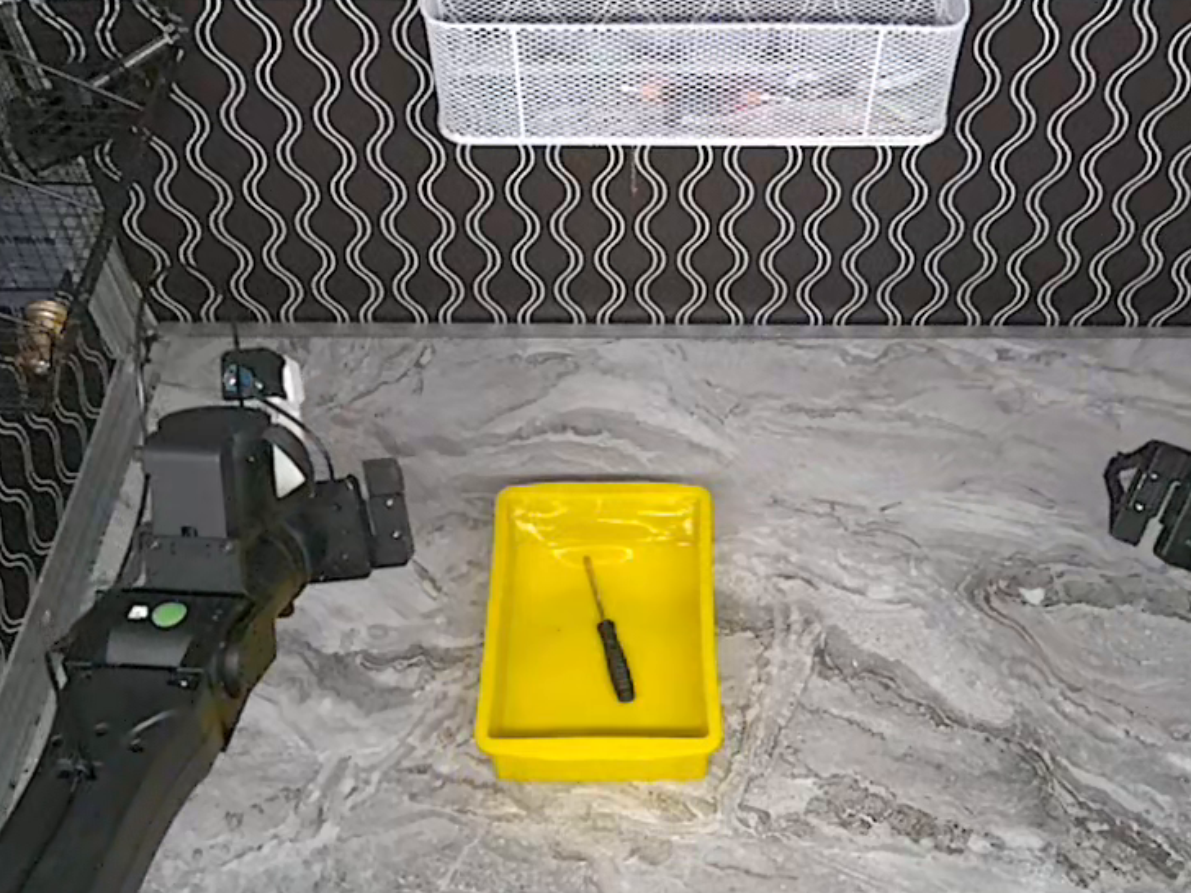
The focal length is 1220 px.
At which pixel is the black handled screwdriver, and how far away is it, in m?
(622, 686), 0.964 m
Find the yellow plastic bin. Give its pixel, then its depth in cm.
(548, 709), 95.9 cm
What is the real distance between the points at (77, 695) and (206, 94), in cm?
68.6
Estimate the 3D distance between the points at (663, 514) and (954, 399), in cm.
31.8
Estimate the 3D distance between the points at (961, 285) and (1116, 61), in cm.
26.2
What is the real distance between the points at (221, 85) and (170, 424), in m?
0.537
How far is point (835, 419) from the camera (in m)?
1.169
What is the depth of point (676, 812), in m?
0.918
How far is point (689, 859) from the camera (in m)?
0.897
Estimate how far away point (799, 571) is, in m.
1.058
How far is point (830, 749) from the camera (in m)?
0.952
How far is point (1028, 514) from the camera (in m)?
1.090
